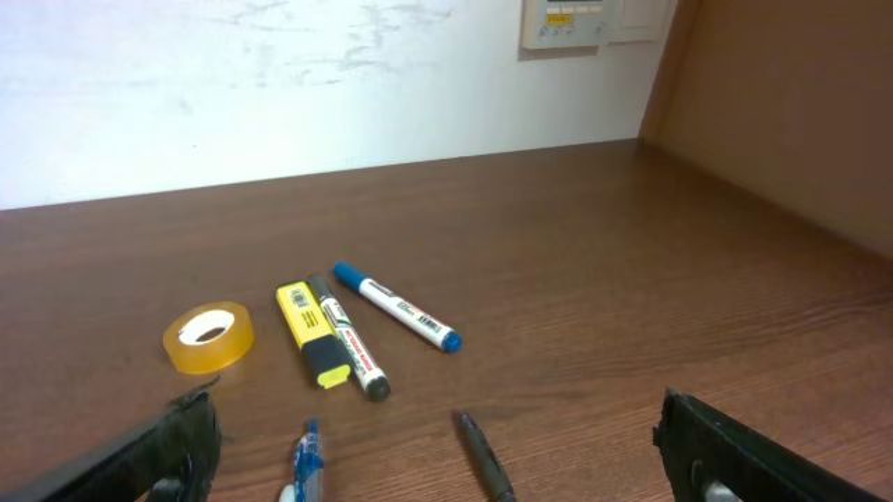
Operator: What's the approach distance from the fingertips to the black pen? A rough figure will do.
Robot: ~104 mm
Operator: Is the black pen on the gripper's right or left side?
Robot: right
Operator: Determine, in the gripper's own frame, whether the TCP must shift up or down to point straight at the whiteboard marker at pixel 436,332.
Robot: down
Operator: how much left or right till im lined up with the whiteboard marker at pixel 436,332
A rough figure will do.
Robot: 6 mm left
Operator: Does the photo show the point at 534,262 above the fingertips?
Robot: yes
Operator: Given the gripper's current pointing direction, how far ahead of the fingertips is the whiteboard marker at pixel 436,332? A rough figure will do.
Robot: ~200 mm
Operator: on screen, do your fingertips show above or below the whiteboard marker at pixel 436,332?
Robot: below
